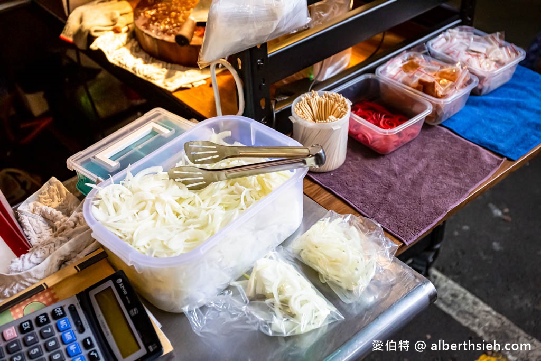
I'm curious how long the metal tongs seen at column 240, row 172 is. Answer in centimetres. Roughly is fine. Answer in JSON.
=> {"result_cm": 23}
Do you know how wide the metal tongs seen at column 240, row 172 is (centimetres)? Roughly is fine. Answer in JSON.
=> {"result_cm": 4}
Please report the distance between the lens and the purple towel seen at column 410, row 180. Answer in centimetres. Roughly is fine. Answer in JSON.
=> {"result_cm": 118}
